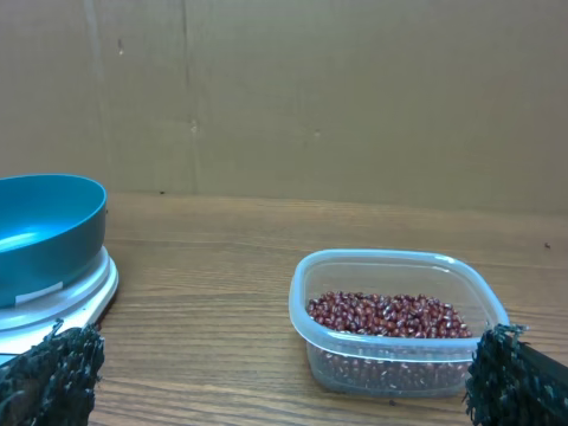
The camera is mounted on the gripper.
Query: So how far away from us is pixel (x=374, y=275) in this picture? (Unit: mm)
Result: About 350 mm
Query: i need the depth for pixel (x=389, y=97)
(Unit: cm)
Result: About 54.9 cm
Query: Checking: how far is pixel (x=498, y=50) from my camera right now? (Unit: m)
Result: About 0.509 m
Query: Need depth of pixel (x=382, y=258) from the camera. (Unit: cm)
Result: About 34.5 cm
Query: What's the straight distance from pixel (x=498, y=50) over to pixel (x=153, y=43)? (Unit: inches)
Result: About 18.8 in
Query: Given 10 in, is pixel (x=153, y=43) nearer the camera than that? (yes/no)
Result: No
